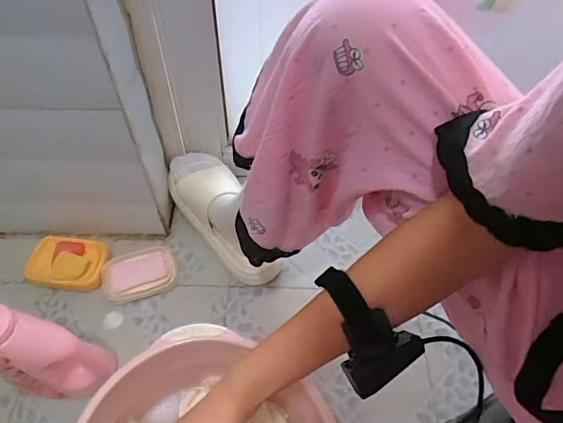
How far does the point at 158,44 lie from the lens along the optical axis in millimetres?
566

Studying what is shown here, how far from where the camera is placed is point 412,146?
362 millimetres

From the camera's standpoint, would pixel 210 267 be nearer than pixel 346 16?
No

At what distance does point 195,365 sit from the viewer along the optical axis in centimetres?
58.1

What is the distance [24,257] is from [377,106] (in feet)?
2.26

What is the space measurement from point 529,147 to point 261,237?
0.31m

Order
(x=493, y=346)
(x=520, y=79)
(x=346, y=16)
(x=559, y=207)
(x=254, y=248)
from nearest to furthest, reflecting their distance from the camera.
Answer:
1. (x=559, y=207)
2. (x=346, y=16)
3. (x=493, y=346)
4. (x=254, y=248)
5. (x=520, y=79)

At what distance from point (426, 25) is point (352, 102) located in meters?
0.08

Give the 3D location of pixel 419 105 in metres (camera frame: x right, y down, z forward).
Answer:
(0.105, -0.081, 0.340)

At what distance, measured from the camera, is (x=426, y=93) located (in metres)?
0.34

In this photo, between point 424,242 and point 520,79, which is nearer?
point 424,242

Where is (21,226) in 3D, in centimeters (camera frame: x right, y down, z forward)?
(-47.0, 2.8, 74.6)

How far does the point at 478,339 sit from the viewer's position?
43.1 cm

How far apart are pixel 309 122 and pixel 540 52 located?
42.1 cm

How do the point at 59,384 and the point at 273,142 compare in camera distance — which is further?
the point at 59,384

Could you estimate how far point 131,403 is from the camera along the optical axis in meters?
0.54

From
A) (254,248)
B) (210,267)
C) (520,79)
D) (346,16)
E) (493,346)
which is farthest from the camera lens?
(210,267)

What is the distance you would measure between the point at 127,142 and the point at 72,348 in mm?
287

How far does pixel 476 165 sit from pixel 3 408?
2.410 feet

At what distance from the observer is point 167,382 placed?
0.57 meters

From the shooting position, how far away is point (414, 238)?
345 mm

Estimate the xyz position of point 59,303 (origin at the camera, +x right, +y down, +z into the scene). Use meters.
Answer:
(-0.376, 0.156, 0.706)

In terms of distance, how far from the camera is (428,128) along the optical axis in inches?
13.65
